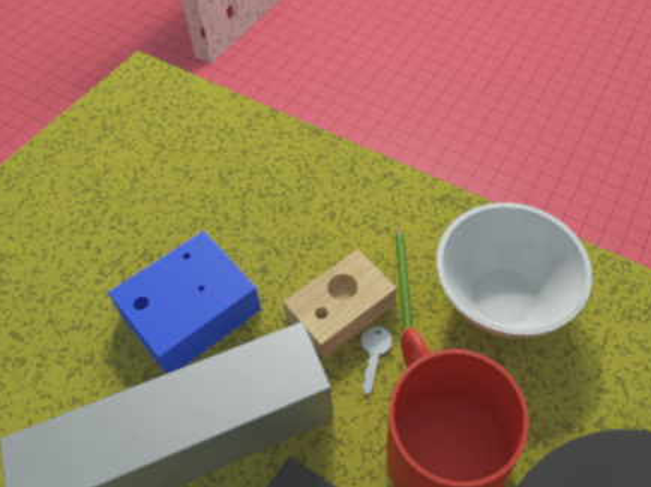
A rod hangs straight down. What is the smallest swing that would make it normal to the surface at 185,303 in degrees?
Approx. 0°
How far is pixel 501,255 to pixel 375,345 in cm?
Approx. 13.9 centimetres
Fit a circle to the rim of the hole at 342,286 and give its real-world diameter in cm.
Approx. 2.5 centimetres
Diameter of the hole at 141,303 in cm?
Approx. 1.2 centimetres
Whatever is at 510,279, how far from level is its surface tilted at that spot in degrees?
Approx. 2°
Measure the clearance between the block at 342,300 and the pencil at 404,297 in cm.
Approx. 0.4 centimetres
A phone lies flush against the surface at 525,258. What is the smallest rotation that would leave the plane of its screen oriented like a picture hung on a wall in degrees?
Approx. 38°
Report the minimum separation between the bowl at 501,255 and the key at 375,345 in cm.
Approx. 5.9 centimetres
